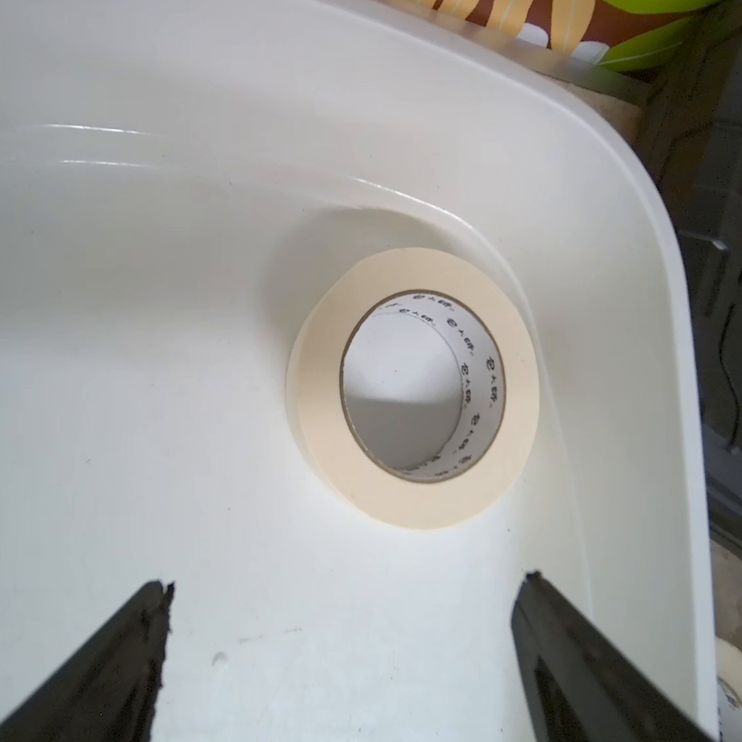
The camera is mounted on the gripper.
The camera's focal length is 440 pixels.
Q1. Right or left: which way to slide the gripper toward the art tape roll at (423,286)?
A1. right

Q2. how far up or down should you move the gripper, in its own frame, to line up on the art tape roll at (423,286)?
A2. up: 2.6 centimeters

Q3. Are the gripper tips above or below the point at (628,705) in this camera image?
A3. above

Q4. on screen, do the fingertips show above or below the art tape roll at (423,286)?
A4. below

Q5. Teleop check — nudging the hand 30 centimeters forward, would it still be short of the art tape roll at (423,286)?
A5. no

